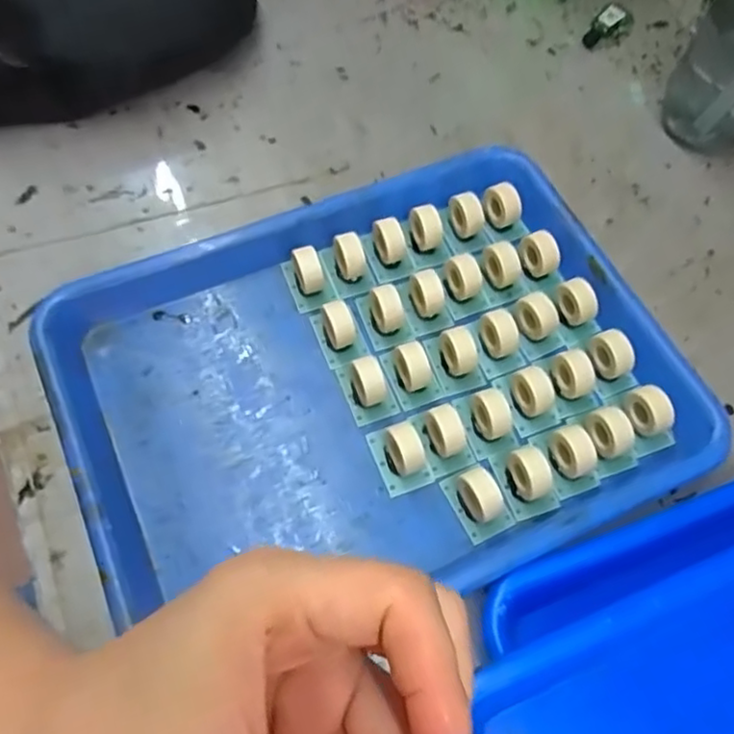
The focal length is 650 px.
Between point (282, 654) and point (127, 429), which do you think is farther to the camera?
point (127, 429)

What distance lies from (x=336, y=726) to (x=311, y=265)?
281 mm

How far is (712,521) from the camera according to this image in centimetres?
33.2

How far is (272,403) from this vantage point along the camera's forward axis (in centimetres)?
37.9

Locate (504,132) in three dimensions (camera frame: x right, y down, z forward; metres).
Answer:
(0.101, -0.172, 0.479)

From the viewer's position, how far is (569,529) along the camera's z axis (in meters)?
0.326

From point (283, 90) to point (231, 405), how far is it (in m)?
0.257

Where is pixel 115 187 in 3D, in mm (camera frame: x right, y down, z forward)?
(-170, -122, 446)

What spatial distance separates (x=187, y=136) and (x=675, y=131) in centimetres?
37.1

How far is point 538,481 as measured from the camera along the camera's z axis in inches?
13.37

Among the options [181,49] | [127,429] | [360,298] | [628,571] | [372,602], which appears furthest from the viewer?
[181,49]

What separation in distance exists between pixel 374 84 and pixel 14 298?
11.69 inches

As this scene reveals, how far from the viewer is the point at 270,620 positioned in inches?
5.60

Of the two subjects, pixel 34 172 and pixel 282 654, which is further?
pixel 34 172

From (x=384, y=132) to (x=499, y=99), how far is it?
96 mm

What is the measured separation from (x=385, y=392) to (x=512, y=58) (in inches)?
12.68

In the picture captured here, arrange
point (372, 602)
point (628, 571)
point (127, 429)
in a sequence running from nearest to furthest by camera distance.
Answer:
point (372, 602)
point (628, 571)
point (127, 429)

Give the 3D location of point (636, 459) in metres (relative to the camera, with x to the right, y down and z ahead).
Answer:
(0.154, 0.053, 0.370)

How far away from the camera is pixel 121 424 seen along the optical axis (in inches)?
14.46

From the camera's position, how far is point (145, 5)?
17.44 inches

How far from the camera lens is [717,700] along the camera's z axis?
29.0 cm

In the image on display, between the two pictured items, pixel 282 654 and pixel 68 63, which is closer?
pixel 282 654

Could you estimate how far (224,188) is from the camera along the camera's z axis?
1.480 ft
